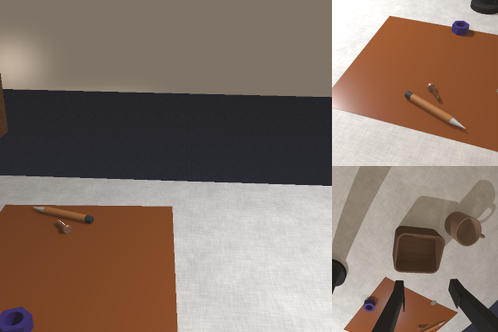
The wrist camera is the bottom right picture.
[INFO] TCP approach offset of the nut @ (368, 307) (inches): 11
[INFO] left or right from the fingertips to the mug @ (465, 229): right
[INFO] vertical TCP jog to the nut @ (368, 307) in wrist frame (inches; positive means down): 12
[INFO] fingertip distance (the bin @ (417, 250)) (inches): 12
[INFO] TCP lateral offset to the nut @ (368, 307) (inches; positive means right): -5
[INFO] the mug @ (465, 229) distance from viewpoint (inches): 18
